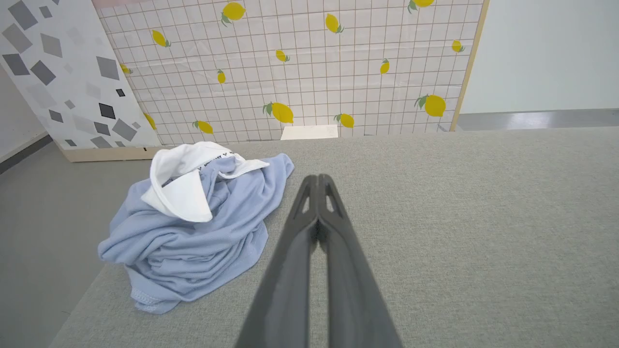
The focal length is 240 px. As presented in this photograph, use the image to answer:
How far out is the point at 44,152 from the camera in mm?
1309

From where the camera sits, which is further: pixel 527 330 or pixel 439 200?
pixel 439 200

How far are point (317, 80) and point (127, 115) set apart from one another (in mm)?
814

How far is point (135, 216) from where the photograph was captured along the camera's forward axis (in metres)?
0.24

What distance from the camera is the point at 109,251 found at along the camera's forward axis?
0.21 m

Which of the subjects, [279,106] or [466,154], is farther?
[279,106]

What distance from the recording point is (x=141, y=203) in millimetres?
263

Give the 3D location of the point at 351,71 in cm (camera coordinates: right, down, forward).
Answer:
(15.1, -33.6, 84.1)

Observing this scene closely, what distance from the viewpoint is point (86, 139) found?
1068 mm

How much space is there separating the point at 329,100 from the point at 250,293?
0.79 m

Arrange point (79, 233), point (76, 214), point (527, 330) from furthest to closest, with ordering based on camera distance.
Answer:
point (76, 214)
point (79, 233)
point (527, 330)

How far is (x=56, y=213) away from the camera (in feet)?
2.88

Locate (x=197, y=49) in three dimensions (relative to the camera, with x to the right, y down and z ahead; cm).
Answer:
(-38.9, -40.6, 81.5)

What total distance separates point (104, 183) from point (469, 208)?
1.32 metres

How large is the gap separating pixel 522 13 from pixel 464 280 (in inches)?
45.16

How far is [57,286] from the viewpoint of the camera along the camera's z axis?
0.63 meters

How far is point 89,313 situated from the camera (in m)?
0.23

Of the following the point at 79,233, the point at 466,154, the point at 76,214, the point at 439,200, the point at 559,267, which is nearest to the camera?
the point at 559,267

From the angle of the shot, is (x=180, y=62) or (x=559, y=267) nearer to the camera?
(x=559, y=267)

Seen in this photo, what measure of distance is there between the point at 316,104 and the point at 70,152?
1.24m

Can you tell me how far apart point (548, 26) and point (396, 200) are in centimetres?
116.3

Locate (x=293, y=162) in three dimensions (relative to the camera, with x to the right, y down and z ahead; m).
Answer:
(-0.025, -0.005, 0.391)

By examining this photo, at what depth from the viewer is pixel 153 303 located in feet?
0.68
